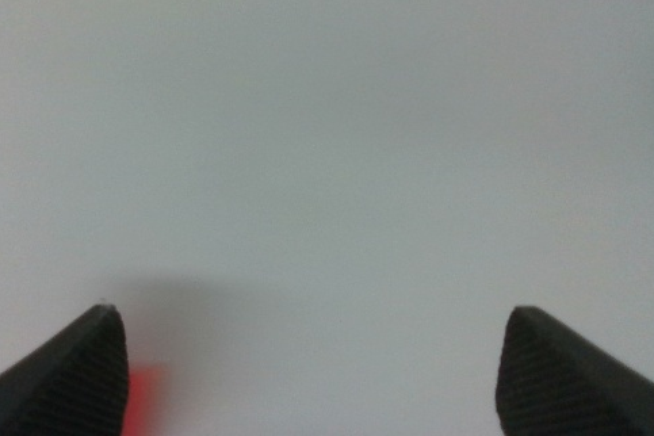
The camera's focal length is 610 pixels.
Q1. Is the red cube at pixel x=142, y=393 less than 500 mm from where the fingers end?
A1. Yes.

